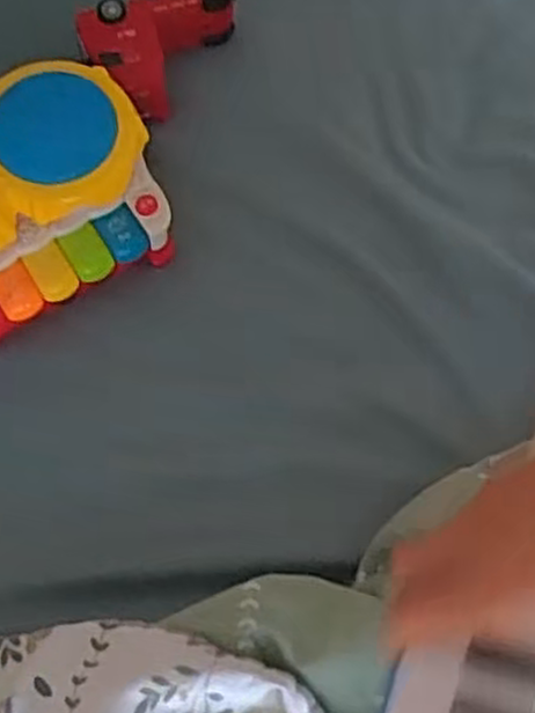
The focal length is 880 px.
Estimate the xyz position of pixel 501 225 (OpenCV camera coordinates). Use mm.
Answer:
(168, -94, 647)

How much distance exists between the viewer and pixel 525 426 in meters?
0.586

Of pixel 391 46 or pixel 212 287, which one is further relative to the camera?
pixel 391 46

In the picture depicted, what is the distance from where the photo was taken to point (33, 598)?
538mm

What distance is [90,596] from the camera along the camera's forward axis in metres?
0.541

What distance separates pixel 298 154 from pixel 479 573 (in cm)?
38.4

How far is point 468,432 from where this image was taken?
0.588 meters

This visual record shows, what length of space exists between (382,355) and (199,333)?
0.418 feet

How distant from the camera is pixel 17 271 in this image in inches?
22.65

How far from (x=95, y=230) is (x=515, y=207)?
11.89 inches

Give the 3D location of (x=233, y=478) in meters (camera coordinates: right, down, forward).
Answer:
(-0.023, 0.080, 0.574)

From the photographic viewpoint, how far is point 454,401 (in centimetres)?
59.8

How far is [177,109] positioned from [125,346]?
190mm

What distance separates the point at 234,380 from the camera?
0.597 metres

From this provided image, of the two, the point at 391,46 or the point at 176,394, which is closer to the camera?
the point at 176,394

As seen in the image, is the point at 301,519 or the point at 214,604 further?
the point at 301,519

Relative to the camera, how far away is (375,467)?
58.2 cm

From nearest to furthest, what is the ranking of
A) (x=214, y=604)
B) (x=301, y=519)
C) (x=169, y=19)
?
(x=214, y=604) < (x=301, y=519) < (x=169, y=19)

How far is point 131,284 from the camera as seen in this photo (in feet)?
2.028

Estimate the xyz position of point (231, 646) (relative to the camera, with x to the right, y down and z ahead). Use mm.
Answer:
(-21, 165, 494)

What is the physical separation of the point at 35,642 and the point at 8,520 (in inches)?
3.32

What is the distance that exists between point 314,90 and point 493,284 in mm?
198

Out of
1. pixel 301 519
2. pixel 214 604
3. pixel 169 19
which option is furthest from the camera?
pixel 169 19
